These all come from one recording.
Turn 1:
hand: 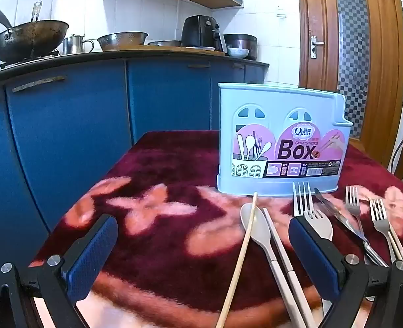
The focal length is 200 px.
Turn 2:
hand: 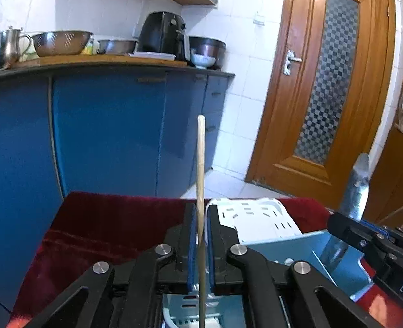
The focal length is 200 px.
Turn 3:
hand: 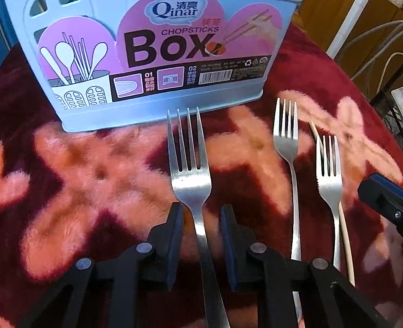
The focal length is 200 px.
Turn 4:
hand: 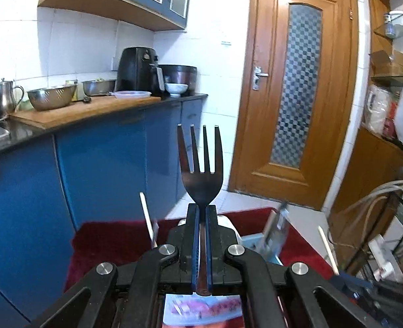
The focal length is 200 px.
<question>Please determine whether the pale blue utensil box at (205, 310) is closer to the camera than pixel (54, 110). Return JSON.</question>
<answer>{"value": true}</answer>
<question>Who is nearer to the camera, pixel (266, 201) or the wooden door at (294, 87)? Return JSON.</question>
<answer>{"value": "wooden door at (294, 87)"}</answer>
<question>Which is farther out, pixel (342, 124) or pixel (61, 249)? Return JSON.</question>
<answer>{"value": "pixel (342, 124)"}</answer>
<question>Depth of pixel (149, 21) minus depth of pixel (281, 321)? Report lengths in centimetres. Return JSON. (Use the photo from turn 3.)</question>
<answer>{"value_cm": 4.1}</answer>
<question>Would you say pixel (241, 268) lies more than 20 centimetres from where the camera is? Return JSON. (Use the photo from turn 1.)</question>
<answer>{"value": false}</answer>
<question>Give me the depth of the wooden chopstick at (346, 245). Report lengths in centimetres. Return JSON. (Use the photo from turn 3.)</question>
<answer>{"value_cm": 11.4}</answer>
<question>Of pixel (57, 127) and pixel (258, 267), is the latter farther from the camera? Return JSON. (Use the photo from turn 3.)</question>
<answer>{"value": false}</answer>
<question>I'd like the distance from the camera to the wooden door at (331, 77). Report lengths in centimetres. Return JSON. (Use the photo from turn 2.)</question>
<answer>{"value_cm": 108.0}</answer>
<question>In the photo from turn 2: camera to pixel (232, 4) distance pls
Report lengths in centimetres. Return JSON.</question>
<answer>{"value_cm": 115.1}</answer>
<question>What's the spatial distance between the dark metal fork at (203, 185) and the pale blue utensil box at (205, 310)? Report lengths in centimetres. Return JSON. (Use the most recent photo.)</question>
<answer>{"value_cm": 23.2}</answer>
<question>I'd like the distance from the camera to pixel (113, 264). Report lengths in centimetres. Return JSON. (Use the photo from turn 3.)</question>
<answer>{"value_cm": 7.0}</answer>
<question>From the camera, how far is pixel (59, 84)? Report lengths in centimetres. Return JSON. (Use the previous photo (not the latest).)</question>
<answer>{"value_cm": 9.9}</answer>
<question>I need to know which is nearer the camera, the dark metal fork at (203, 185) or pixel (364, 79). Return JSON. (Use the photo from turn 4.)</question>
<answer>{"value": "dark metal fork at (203, 185)"}</answer>
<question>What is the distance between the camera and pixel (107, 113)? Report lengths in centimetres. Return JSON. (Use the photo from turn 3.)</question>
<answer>{"value_cm": 13.5}</answer>
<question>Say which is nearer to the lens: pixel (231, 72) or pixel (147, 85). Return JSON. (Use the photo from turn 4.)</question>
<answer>{"value": "pixel (147, 85)"}</answer>
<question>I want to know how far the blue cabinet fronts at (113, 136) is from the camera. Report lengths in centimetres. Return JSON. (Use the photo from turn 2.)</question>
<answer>{"value_cm": 58.4}</answer>
